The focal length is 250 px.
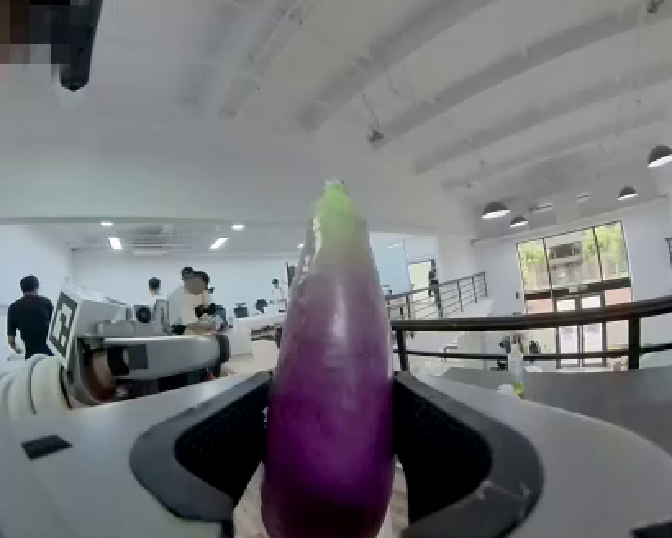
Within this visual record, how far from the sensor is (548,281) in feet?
19.936

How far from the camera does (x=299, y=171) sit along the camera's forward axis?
10.943ft

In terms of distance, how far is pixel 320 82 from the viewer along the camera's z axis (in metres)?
2.526

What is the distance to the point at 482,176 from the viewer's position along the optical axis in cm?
509.5

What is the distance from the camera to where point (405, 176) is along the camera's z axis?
498.6cm

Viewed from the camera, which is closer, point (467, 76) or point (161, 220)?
point (161, 220)

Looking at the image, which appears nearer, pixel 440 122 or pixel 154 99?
pixel 154 99

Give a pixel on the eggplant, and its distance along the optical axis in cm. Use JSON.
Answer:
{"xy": [330, 410], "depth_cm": 8.2}

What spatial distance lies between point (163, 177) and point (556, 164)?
752.1 cm

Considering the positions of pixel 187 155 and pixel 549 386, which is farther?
pixel 187 155

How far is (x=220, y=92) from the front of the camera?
2.145m

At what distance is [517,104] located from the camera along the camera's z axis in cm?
308.4

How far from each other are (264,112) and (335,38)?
131.2cm

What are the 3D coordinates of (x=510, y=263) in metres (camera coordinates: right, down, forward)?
(5.241, -0.141, 6.624)

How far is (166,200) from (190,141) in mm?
769

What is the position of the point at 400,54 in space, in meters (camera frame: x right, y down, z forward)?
(0.692, -2.238, 2.073)

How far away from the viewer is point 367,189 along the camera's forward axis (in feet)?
13.874

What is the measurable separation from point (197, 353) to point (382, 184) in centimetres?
475.1

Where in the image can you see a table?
[595, 401]
